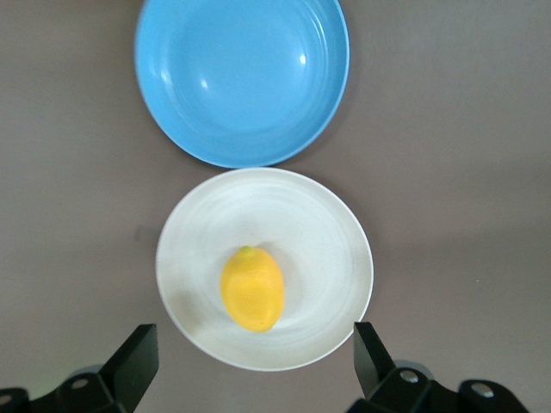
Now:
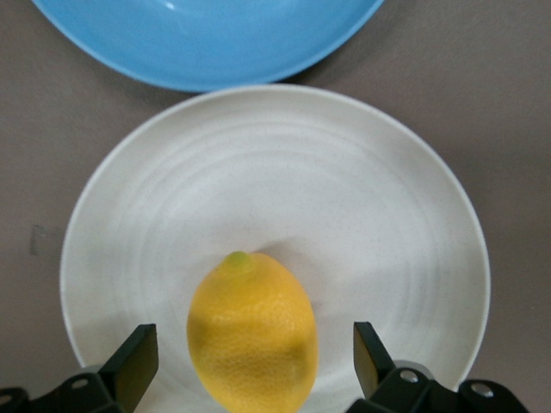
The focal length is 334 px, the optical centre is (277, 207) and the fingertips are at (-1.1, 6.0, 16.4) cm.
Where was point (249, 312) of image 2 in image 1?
[249, 274]
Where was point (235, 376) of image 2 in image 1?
[242, 303]
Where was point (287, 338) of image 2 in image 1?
[268, 287]
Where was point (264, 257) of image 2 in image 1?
[259, 249]
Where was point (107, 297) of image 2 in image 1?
[176, 266]
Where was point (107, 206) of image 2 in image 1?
[181, 219]
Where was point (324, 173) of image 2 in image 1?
[294, 207]
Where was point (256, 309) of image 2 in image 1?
[253, 272]
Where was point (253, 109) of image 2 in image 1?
[258, 176]
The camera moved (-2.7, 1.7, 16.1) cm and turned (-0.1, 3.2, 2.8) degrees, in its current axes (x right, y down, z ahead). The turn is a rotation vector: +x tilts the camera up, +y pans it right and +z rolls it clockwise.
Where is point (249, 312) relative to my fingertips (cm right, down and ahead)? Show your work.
In image 1: (249, 274)
Lens distortion: small
Without the rotation = (249, 274) rotated by (0.1, -3.2, -2.8) degrees = (233, 276)
Shift in y = 276 - 312 = -36 px
Pixels from centre = 276 - 207 = 69 px
Depth = (focal length * move down - pixels from centre * move ahead) / shift = (334 * 1.7 - 69 * 16.1) / (-36) = (567.8 - 1110.9) / (-36) = -543.1 / (-36) = 15.1 cm
Right of the camera = (x - centre x) * depth / focal length = (249 - 277) * 15.1 / 334 = -1.3 cm
Down from the camera = (y - centre y) * depth / focal length = (312 - 207) * 15.1 / 334 = 4.7 cm
Offset = (right, down, depth) - fingertips = (-1.3, 4.7, 15.1) - (-1.1, 6.0, 16.4) = (-0.2, -1.3, -1.3) cm
Between the fingers? maybe
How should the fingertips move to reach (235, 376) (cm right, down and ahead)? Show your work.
In image 1: (242, 303)
Lens distortion: small
Without the rotation = (242, 303) rotated by (0.1, -3.2, -2.8) degrees = (228, 305)
Shift in y = 305 - 376 = -71 px
Pixels from centre = 305 - 207 = 98 px
Depth = (focal length * move down - pixels from centre * move ahead) / shift = (334 * 1.7 - 98 * 16.1) / (-71) = (567.8 - 1577.8) / (-71) = -1010 / (-71) = 14.2 cm
Right of the camera = (x - centre x) * depth / focal length = (235 - 277) * 14.2 / 334 = -1.8 cm
Down from the camera = (y - centre y) * depth / focal length = (376 - 207) * 14.2 / 334 = 7.2 cm
Offset = (right, down, depth) - fingertips = (-1.8, 7.2, 14.2) - (-1.1, 6.0, 16.4) = (-0.7, 1.2, -2.2) cm
Between the fingers? yes
